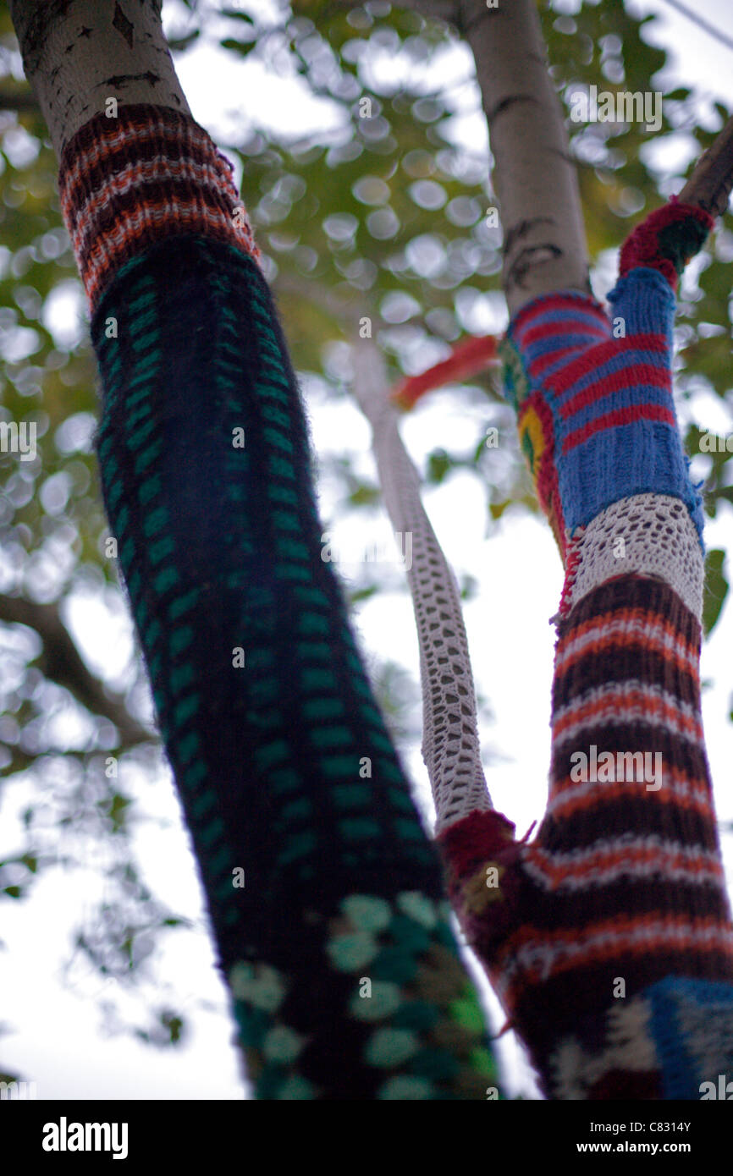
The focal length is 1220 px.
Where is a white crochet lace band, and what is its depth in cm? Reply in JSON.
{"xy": [428, 609], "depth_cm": 130.8}
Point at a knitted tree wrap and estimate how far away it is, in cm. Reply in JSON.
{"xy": [259, 644], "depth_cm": 80.4}
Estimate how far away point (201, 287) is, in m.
0.94
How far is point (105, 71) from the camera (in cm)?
105.3
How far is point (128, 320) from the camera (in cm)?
94.0
